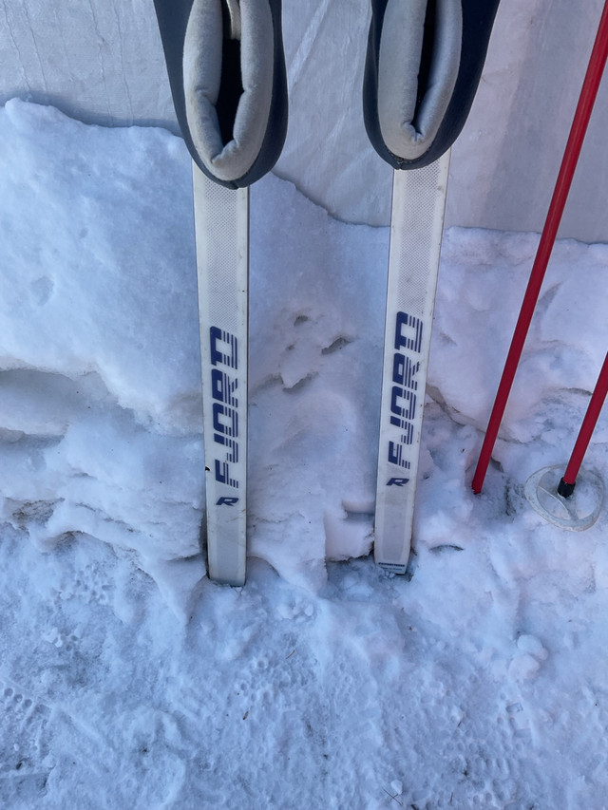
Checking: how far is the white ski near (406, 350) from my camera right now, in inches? I'd estimate 46 inches.
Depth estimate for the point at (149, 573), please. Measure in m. I'd say 1.26 metres.
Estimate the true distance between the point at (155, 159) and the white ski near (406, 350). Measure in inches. Around 14 inches.
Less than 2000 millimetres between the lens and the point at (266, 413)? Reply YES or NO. YES
